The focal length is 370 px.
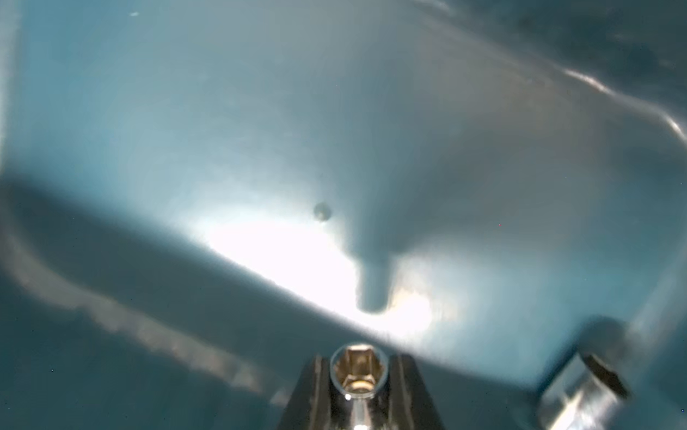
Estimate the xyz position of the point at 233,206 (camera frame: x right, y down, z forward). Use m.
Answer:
(-0.035, -0.003, 0.122)

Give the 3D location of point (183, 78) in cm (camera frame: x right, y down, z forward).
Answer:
(-4.7, -3.8, 10.8)

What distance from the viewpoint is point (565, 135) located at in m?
0.100

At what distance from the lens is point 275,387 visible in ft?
0.477

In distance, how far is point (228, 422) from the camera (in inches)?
5.28

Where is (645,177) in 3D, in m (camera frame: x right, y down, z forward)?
(0.088, -0.010, 0.101)

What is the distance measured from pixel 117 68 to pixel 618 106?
0.476 ft

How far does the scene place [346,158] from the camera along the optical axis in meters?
0.111

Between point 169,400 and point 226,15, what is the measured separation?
0.117 m

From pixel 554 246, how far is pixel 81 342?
16.1 centimetres

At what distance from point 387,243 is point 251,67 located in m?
0.065

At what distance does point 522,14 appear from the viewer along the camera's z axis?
0.285 ft

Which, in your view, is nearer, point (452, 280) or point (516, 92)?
point (516, 92)

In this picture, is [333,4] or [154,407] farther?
[154,407]

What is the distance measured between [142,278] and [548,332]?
0.463 ft

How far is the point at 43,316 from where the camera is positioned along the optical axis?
13.8 cm

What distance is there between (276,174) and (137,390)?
0.082m

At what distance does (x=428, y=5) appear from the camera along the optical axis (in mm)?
92

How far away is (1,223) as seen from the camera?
13.6cm

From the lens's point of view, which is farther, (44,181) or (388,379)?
(44,181)

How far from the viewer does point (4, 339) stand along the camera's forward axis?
0.128 meters
